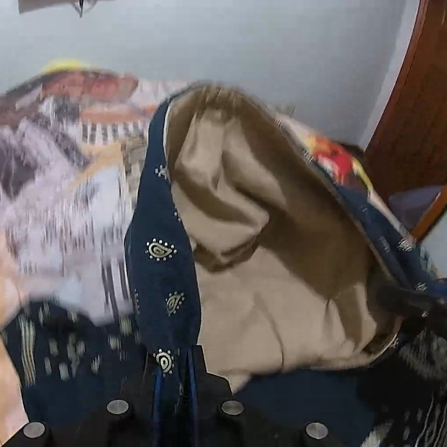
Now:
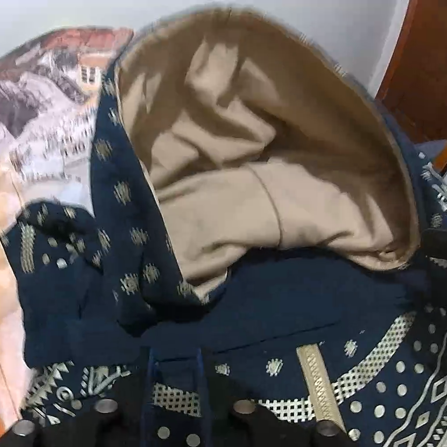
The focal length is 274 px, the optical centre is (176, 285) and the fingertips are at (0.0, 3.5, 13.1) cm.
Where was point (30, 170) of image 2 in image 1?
[28, 259]
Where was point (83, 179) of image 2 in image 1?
[84, 279]
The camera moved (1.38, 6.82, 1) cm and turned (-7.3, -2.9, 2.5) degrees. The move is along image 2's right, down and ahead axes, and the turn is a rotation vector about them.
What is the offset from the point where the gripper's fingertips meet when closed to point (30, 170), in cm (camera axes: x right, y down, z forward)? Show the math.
Same point in image 1: (28, 259)
Lens distortion: too large to triangulate
Depth by eye ≈ 23.3 cm
Right of the camera ≈ -14.9 cm
Down from the camera ≈ -11.9 cm
From the fingertips = (right, down, depth) − fingertips = (-14.9, -11.9, 23.3) − (0.0, 3.5, 13.1) = (-14.9, -15.4, 10.2) cm
Is that point where the fingertips would close? no
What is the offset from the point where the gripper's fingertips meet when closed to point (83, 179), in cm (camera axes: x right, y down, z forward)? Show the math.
Same point in image 1: (84, 279)
Lens distortion: too large to triangulate
Depth by eye ≈ 23.7 cm
Right of the camera ≈ -8.9 cm
Down from the camera ≈ -10.1 cm
From the fingertips = (right, down, depth) − fingertips = (-8.9, -10.1, 23.7) − (0.0, 3.5, 13.1) = (-8.9, -13.6, 10.6) cm
Is that point where the fingertips would close? no
